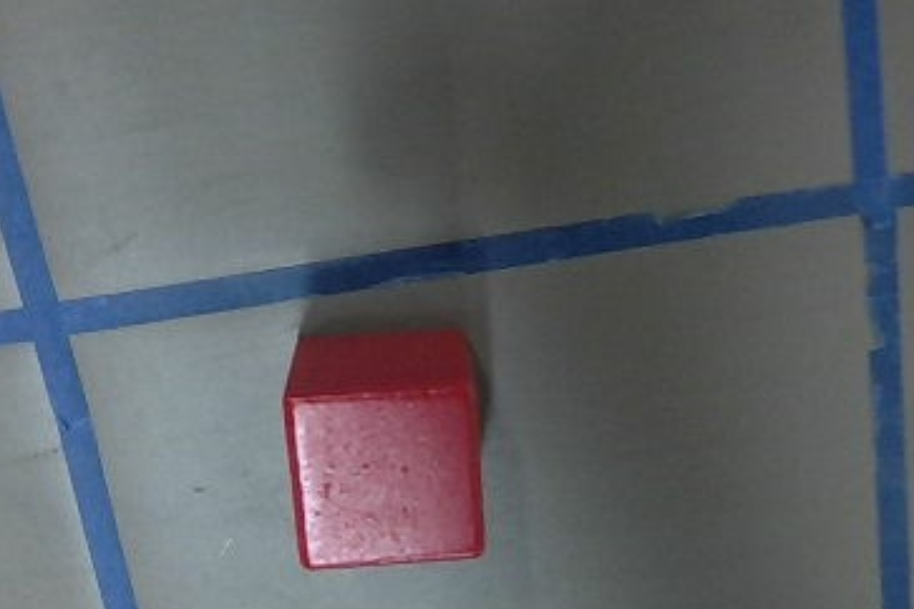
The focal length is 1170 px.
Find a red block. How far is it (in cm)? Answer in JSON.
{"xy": [381, 406], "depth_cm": 28.7}
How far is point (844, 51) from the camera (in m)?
0.316
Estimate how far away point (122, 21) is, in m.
0.304
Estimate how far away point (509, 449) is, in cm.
34.7
